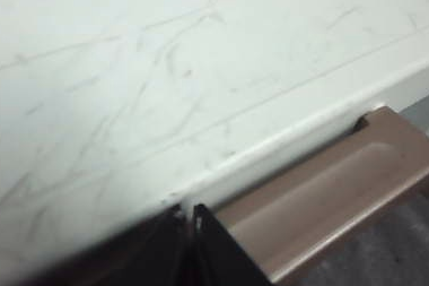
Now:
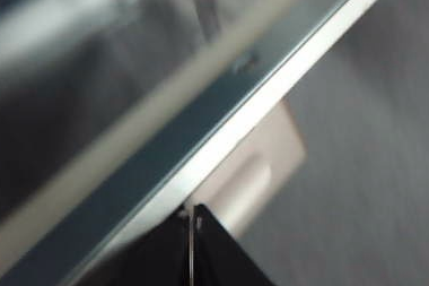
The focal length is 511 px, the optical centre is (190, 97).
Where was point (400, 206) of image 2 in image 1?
out of view
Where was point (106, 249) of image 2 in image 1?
moved
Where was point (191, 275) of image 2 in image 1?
on the gripper
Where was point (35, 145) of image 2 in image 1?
out of view
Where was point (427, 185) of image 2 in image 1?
out of view
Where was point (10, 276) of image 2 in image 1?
on the gripper
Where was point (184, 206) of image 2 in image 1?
on the gripper
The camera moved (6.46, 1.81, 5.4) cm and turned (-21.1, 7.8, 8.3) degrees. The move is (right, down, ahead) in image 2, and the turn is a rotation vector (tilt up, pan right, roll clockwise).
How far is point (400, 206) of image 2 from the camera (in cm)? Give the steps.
Match in image 1: out of view, so can't triangulate
Depth by eye ≈ 29.9 cm
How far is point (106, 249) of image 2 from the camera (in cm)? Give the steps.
Match in image 1: it moved, so can't triangulate
Depth by eye ≈ 10.1 cm
